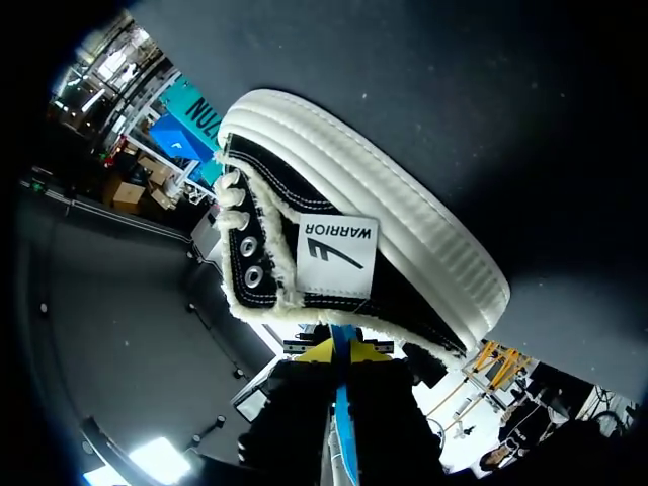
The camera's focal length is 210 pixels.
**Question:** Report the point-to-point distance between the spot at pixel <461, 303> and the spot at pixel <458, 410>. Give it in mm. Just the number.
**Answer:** 3567

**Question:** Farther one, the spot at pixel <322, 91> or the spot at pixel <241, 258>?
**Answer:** spot at pixel <241, 258>

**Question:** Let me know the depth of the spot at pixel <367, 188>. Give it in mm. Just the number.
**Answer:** 92

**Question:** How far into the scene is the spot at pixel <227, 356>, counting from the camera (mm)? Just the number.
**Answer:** 2661

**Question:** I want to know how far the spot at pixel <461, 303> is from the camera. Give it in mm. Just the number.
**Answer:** 85

